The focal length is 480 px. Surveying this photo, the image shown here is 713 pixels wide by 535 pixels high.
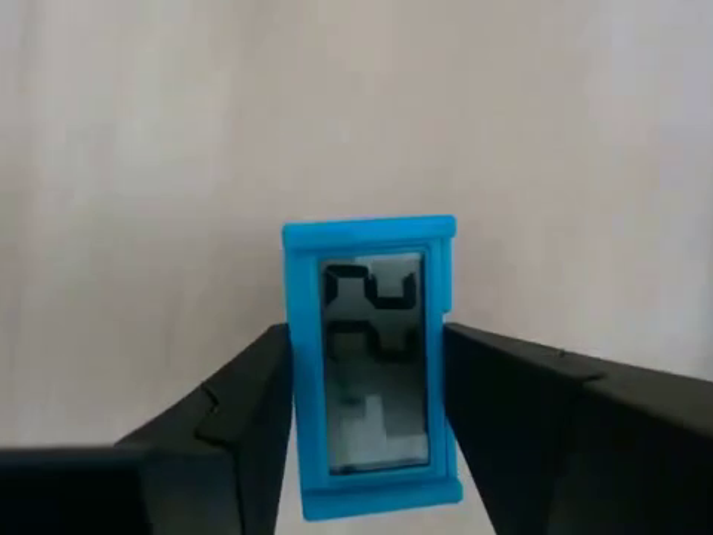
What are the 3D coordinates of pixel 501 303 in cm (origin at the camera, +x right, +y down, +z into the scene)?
(4.6, 1.2, 15.8)

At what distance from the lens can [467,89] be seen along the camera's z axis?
15.0 centimetres

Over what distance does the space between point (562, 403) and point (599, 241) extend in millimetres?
122

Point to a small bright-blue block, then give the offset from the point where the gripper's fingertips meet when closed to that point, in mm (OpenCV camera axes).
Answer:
(370,357), offset (-1, 1, -8)

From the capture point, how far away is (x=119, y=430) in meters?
0.122

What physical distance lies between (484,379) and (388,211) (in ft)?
0.237

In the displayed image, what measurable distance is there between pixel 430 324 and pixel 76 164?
0.311 feet

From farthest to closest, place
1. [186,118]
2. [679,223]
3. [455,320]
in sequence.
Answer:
[679,223] > [455,320] > [186,118]

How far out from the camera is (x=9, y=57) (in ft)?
0.363

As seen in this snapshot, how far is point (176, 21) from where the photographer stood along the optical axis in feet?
0.402

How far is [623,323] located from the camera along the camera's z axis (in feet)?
0.570

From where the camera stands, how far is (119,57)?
0.389 feet

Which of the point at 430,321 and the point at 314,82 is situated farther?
the point at 314,82

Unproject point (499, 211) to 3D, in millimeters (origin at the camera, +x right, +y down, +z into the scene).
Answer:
(45, -18, 156)

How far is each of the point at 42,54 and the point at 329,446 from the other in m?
0.116

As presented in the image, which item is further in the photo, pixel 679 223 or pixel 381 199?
pixel 679 223

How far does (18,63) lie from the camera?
111 mm

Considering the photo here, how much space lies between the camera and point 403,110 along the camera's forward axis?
14.4 centimetres
